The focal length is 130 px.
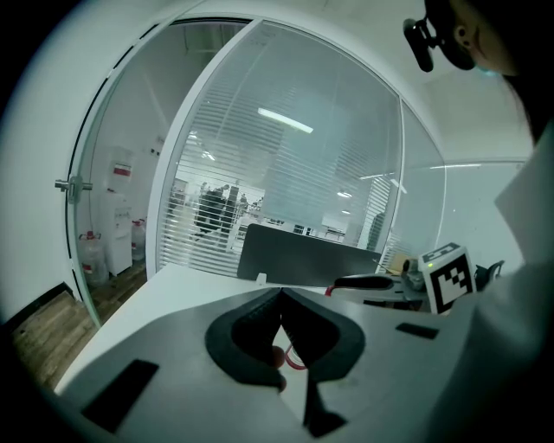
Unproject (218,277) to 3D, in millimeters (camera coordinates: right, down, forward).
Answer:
(-248, 229, 484)

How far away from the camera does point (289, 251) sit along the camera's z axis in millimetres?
535

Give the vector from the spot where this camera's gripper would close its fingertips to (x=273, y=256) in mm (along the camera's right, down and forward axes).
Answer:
(-32, 89, 412)

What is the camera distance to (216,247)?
51.7 centimetres

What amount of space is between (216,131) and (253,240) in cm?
48.1

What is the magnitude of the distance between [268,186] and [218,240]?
314 mm

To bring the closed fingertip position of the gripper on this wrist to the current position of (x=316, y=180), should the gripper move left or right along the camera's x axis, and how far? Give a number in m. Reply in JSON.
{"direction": "right", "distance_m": 0.171}

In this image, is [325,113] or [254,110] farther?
[325,113]

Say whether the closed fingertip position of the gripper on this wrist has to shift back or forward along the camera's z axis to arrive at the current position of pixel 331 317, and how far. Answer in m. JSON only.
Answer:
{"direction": "back", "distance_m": 0.056}

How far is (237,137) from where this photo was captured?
1.570 feet

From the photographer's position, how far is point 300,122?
525 millimetres

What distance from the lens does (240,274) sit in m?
0.50

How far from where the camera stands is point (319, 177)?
59.7 cm

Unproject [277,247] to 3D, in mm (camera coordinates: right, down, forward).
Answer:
(-6, 106, 521)

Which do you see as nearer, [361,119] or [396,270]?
[396,270]

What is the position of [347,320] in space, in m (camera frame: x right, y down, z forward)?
(0.033, 0.047, 0.049)

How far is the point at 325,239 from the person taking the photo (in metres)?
0.65

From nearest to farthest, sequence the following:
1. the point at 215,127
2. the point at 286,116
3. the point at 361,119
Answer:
the point at 215,127, the point at 286,116, the point at 361,119

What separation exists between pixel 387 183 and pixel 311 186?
56.4cm

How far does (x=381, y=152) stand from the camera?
25.49 inches

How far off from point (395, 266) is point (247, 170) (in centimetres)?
81.2

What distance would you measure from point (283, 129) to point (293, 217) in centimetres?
41.0

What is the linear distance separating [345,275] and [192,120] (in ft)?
3.44

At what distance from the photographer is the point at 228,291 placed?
425mm

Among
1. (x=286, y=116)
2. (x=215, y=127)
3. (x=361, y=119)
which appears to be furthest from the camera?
(x=361, y=119)

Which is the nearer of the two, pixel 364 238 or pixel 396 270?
pixel 396 270

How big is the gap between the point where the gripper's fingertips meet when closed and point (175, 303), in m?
0.39
